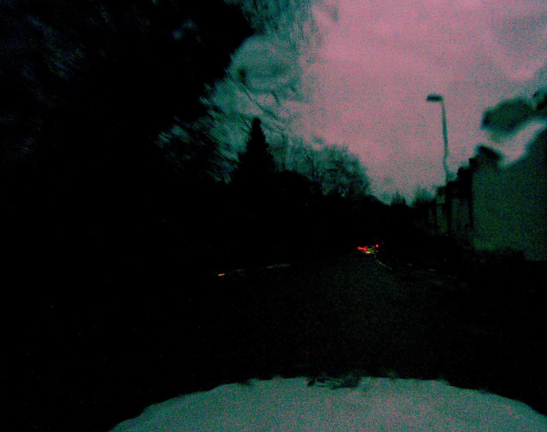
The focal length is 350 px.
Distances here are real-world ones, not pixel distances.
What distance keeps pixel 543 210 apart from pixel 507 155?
3.32 m

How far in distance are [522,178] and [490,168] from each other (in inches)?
64.4

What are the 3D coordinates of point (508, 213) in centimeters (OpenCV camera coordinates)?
(1202, -17, 1652)

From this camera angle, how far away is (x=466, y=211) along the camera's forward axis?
1860 centimetres

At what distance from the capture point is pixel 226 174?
1513 centimetres

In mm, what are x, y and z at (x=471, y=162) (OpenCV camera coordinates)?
(10019, -2705, 16851)

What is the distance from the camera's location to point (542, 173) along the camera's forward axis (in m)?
16.3

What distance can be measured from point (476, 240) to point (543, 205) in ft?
12.2

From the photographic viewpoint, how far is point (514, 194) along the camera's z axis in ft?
54.2

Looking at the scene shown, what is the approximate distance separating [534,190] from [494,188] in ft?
6.41

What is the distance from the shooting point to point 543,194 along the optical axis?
16122mm

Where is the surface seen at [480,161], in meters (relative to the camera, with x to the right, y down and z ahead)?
(10.75, -2.81, 17.22)

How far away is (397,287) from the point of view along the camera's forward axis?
38.5 feet

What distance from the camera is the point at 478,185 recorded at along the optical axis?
17.1 meters

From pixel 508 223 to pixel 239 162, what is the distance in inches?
538

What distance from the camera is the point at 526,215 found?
53.3 ft

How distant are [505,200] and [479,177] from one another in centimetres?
190

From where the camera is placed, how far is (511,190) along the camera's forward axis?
16.6 meters
